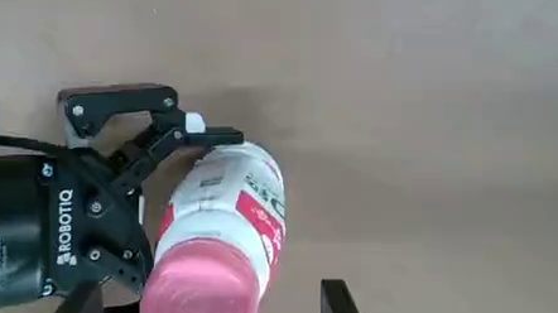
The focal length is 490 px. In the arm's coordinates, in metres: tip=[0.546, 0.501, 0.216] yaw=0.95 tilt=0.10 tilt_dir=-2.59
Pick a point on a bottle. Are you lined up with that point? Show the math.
Bottle: at (221, 236)
Spot straight below the gripper: (216, 289)
Offset right in the image ≈ -0.001 m
Offset up in the image ≈ 0.010 m
Image right, in the arm's axes = (cos(yaw), sin(yaw)) = (cos(0.95), sin(0.95)) = (0.582, 0.813)
Image up, in the arm's axes = (-sin(yaw), cos(yaw)) = (-0.813, 0.582)
Move = offset right × image right + offset up × image up = -0.001 × (0.582, 0.813) + 0.010 × (-0.813, 0.582) = (-0.009, 0.005) m
New position = tip + move = (0.546, 0.501) + (-0.009, 0.005) = (0.537, 0.506) m
Distance to move = √((-0.009)² + 0.005²) = 0.010 m
Lined up (within 0.02 m)? 0.010 < 0.02, so yes
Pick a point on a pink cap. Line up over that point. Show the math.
Pink cap: at (198, 308)
Spot straight below the gripper: (216, 289)
Offset right in the image ≈ -0.005 m
Offset up in the image ≈ -0.006 m
Image right, in the arm's axes = (cos(yaw), sin(yaw)) = (cos(0.95), sin(0.95)) = (0.582, 0.813)
Image up, in the arm's axes = (-sin(yaw), cos(yaw)) = (-0.813, 0.582)
Move = offset right × image right + offset up × image up = -0.005 × (0.582, 0.813) + (-0.006) × (-0.813, 0.582) = (0.002, -0.008) m
New position = tip + move = (0.546, 0.501) + (0.002, -0.008) = (0.548, 0.493) m
Distance to move = √(0.002² + (-0.008)²) = 0.008 m
Lined up before moving (within 0.02 m)? 0.008 < 0.02, so yes
